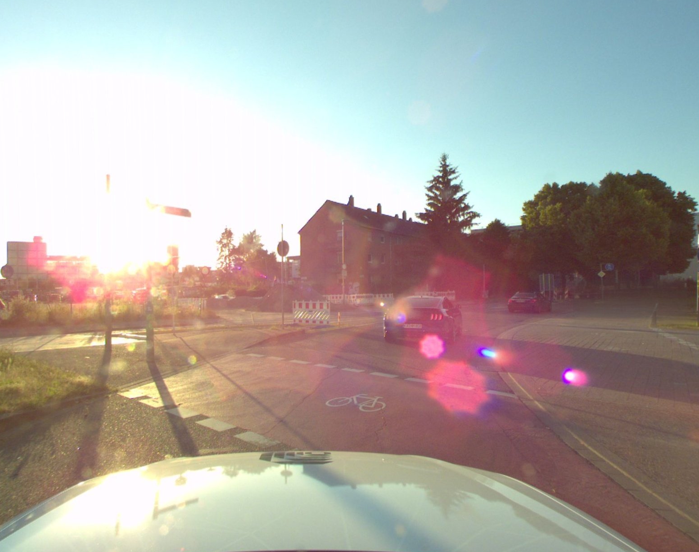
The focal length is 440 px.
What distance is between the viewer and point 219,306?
45810mm

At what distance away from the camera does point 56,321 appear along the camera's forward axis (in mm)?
18318

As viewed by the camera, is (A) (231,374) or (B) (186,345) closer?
(A) (231,374)

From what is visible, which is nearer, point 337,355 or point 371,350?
point 337,355

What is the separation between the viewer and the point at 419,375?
8096mm

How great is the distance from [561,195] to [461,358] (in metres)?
70.7

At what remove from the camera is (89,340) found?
1306cm

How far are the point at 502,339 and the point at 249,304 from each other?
35.9 m

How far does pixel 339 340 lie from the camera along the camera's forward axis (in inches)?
529

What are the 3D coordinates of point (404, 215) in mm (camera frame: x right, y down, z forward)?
(8605, -9889, 74850)

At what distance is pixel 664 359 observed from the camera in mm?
10137

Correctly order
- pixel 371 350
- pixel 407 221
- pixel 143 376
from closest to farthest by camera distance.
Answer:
pixel 143 376, pixel 371 350, pixel 407 221

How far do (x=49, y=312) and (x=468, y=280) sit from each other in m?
48.0

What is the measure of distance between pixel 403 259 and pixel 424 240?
4.69 metres

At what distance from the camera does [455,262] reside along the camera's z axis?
2223 inches

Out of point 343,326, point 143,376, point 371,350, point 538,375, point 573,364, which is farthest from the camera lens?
point 343,326

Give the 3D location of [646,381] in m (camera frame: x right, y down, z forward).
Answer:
(4.72, 1.70, 7.80)

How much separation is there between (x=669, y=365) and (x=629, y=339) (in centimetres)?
503

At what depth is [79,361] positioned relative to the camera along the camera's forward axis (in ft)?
29.2

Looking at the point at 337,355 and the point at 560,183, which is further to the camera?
the point at 560,183

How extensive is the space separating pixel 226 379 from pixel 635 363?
321 inches

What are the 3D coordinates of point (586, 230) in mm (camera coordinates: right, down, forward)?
(20564, -3933, 42183)

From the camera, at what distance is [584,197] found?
70.8 metres
